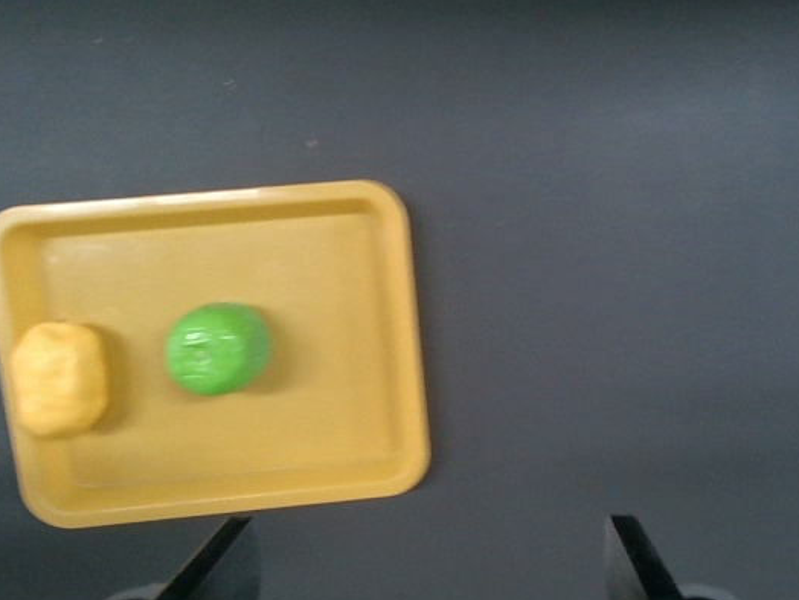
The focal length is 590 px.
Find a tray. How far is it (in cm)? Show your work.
Position in the image: (328, 426)
Edge pixels: (189, 194), (219, 511)
Apparent size = sqrt((219 - 189)^2 + (511 - 194)^2) = 318 px
Physical size ≈ 26.1 cm
Distance from the camera = focal length * physical size / apparent size = 590 * 26.1 / 318 = 48.4 cm
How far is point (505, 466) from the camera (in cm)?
53.2
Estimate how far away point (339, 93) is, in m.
0.484
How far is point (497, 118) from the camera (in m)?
0.497
